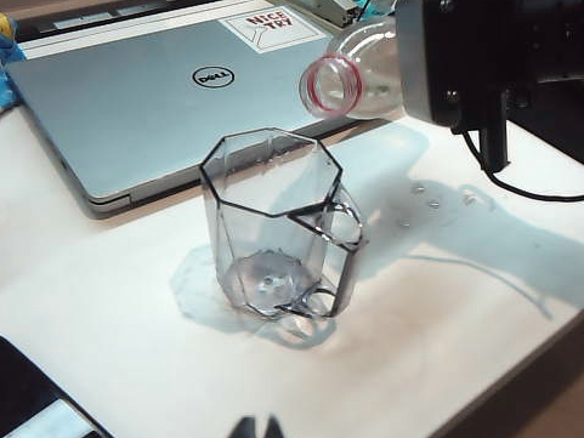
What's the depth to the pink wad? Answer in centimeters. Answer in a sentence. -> The camera can't see the pink wad from here.
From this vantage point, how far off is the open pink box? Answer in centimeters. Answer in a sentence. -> The camera can't see the open pink box from here.
Distance, the point at (328, 86) to the point at (420, 257)? Answer in centimeters. Tell me briefly. -> Around 16.3 cm, point to point.
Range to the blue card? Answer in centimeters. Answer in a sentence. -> This photo doesn't show any blue card.
Q: distance between the point at (397, 67) and the mug seen at (278, 225)? Answer in centimeters. Answer in a sentence. -> It comes to 11.5 cm.
